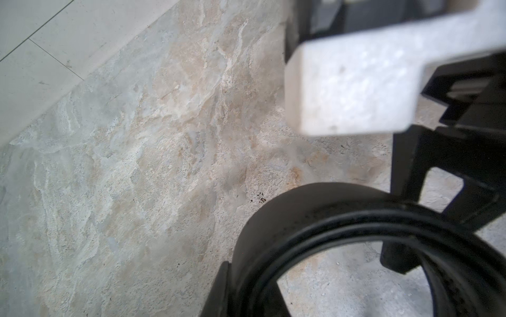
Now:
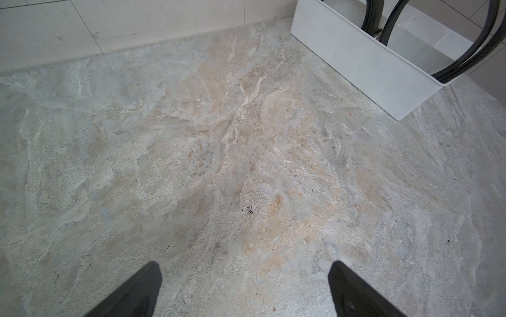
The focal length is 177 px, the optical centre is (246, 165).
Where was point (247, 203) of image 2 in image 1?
[257, 190]
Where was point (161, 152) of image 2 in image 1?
[150, 160]
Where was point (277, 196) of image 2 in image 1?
[294, 169]
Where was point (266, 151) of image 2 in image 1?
[267, 117]
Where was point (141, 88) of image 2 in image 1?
[120, 100]
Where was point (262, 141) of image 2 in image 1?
[259, 105]
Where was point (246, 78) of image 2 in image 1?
[224, 37]
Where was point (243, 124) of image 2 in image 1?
[232, 93]
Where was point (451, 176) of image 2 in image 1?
out of view
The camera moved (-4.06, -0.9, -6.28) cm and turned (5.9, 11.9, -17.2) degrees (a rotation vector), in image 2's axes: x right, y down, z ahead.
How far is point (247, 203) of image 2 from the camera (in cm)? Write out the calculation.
Same point in image 1: (257, 190)
Lens distortion: small
Corrected for the turn = (257, 190) rotated by (-5.9, -11.9, 17.2) degrees = (209, 206)
Shift in x = 209 - 247 = -38 px
Pixels from centre = 209 - 246 = -37 px
Depth = (focal length · move right - pixels from centre · move ahead) / shift = (177 · (-4.06) - (-37) · (-6.28)) / (-38) = (-718.62 - 232.36) / (-38) = -950.98 / (-38) = 25.0 cm
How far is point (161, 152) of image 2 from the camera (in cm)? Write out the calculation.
Same point in image 1: (150, 160)
Lens distortion: small
Corrected for the turn = (150, 160) rotated by (-5.9, -11.9, 17.2) degrees = (101, 140)
Shift in x = 101 - 161 = -60 px
Pixels from centre = 101 - 246 = -145 px
Depth = (focal length · move right - pixels from centre · move ahead) / shift = (177 · (-4.06) - (-145) · (-6.28)) / (-60) = (-718.62 - 910.6) / (-60) = -1629.22 / (-60) = 27.2 cm
